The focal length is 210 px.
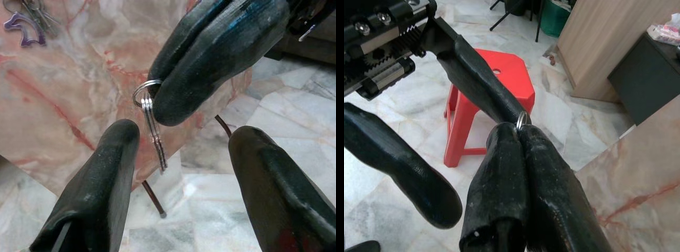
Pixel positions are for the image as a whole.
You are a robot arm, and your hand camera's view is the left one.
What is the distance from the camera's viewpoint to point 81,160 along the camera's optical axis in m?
0.55

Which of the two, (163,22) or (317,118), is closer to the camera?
(163,22)

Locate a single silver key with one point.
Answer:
[153,126]

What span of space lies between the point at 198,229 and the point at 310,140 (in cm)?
63.4

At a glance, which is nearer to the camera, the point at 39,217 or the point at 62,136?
the point at 62,136

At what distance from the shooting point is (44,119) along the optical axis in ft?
1.48

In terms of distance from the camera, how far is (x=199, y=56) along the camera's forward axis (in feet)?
0.27

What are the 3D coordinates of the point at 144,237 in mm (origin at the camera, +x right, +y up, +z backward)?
(-106, -440, -854)

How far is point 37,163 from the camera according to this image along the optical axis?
48.1 cm

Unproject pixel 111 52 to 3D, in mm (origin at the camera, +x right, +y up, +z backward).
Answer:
(-138, 175, -488)

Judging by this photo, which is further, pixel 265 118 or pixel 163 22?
pixel 265 118

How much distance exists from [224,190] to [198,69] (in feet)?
2.93

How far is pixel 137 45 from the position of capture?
527 mm

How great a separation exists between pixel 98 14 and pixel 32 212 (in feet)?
3.39

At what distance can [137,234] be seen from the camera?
0.87 meters

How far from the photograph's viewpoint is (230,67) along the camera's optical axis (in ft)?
0.29

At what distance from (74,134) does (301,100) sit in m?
1.10

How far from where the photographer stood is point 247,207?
8.4 cm
